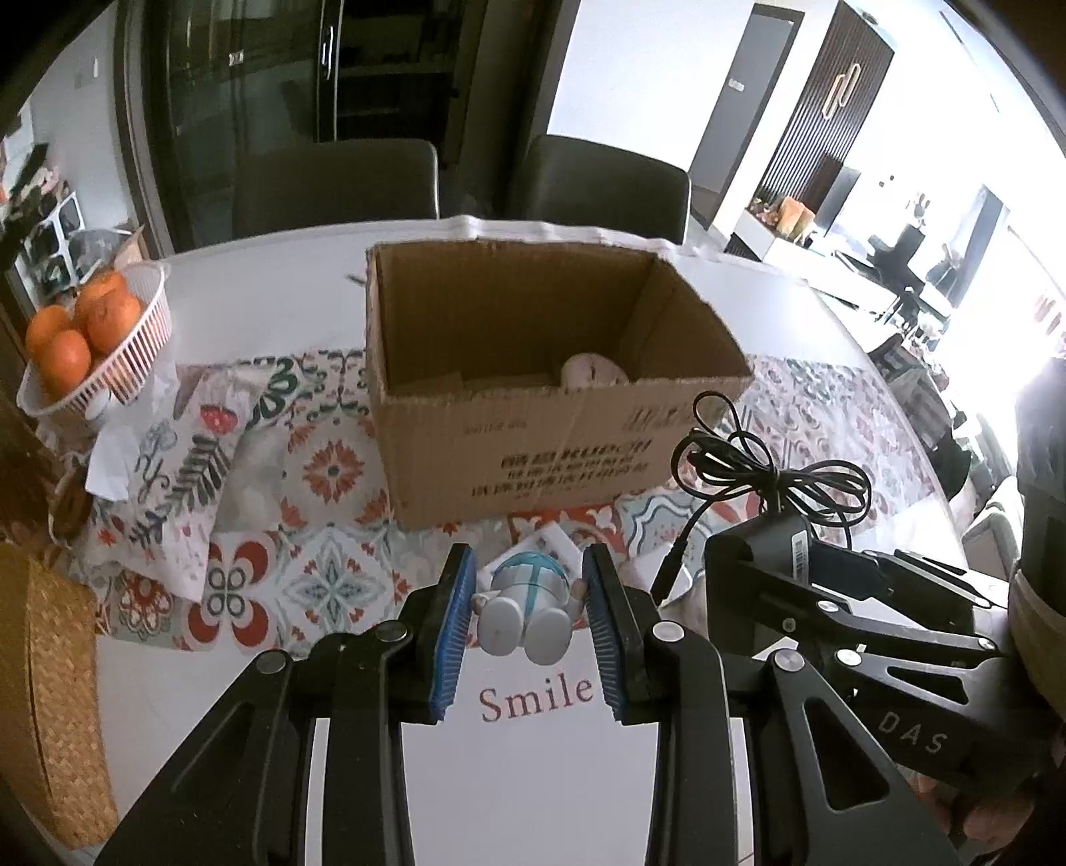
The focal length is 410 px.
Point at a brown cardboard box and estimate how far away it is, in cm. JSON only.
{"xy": [457, 314], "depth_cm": 30.6}
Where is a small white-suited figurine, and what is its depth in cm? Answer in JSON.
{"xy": [531, 609], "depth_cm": 9.9}
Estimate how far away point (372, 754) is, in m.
0.046
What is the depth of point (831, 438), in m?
0.461
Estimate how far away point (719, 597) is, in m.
0.131
